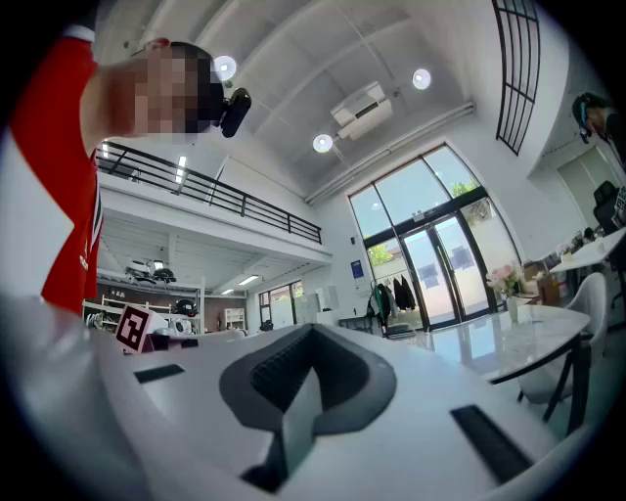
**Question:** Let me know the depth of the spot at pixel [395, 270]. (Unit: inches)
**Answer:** approx. 135.2 inches

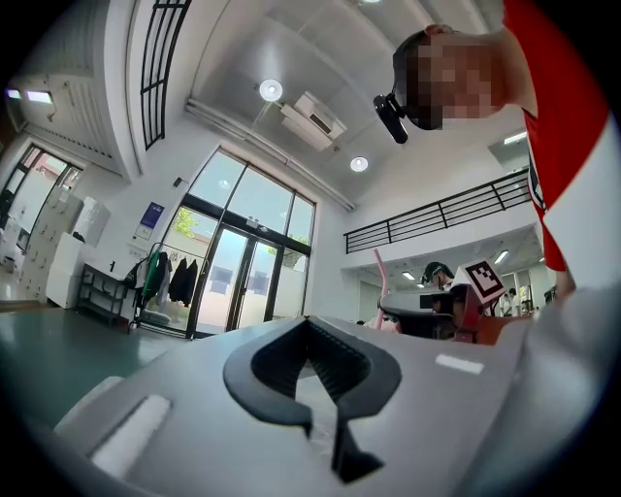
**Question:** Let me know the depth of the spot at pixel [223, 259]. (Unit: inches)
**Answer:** approx. 112.0 inches

